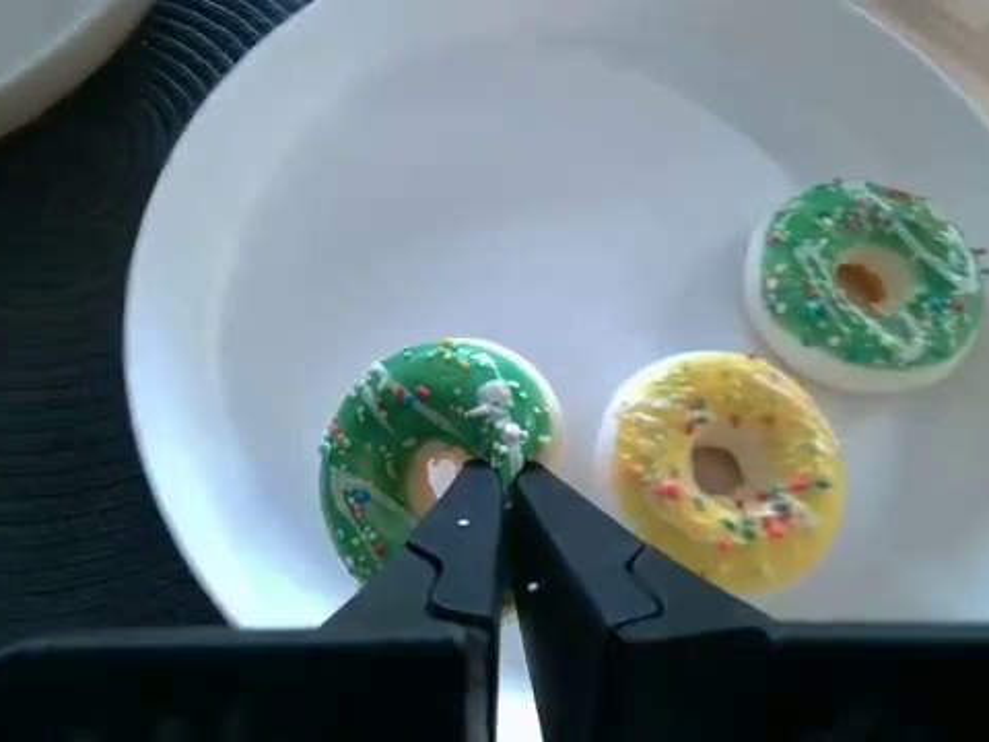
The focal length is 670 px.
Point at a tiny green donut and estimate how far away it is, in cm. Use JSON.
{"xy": [394, 464], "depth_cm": 11.6}
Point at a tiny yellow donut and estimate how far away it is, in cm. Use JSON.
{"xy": [726, 464], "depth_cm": 13.1}
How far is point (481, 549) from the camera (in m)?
0.07
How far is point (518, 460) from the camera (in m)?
0.11
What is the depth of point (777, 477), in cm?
12.9
